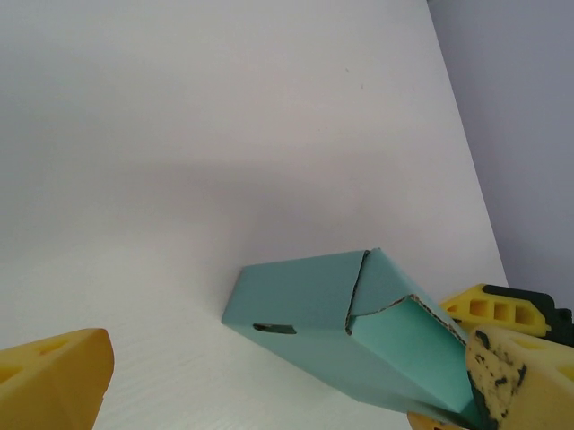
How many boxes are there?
Just one.
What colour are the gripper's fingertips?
The gripper's fingertips are yellow, with dark marks on the right one.
Which of these two is further from the camera: the box at x=304, y=291, the spot at x=547, y=291?
The spot at x=547, y=291
How far back from the lens is the spot at x=111, y=27? Round it.
21cm
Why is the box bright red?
The box isn't red; it's a pale blue-green.
Can you tell how far the spot at x=519, y=18 is from the camera? Round it.
55cm
Has the spot at x=141, y=345 got more than 37cm of space between it and the camera?
Nope
